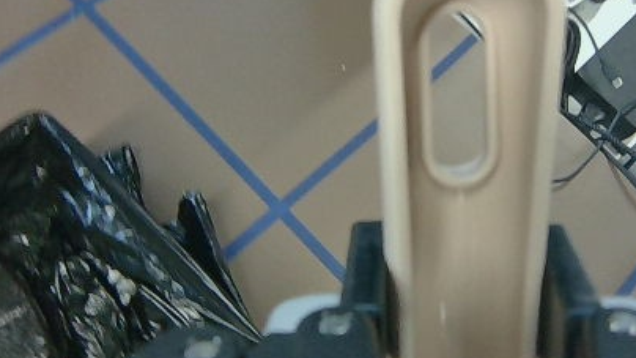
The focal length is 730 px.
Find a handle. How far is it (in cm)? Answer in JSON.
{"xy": [465, 226], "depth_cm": 15.4}
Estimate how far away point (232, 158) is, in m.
0.581
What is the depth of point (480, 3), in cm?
14.1
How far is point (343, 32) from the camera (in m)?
0.654
